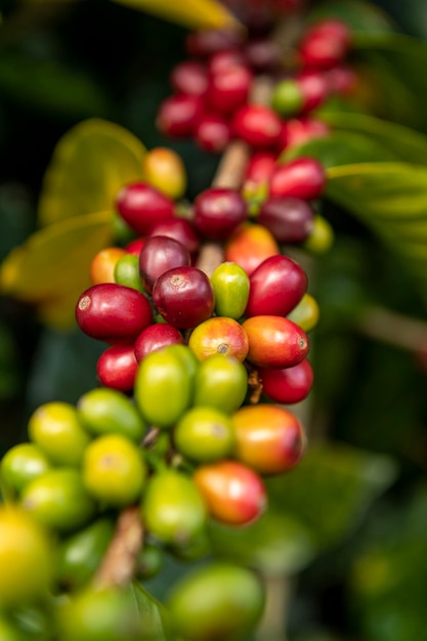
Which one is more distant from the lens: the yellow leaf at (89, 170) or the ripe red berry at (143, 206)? the yellow leaf
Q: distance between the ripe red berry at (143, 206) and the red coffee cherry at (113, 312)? about 4.8 cm
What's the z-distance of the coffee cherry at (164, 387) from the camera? about 18.1 cm
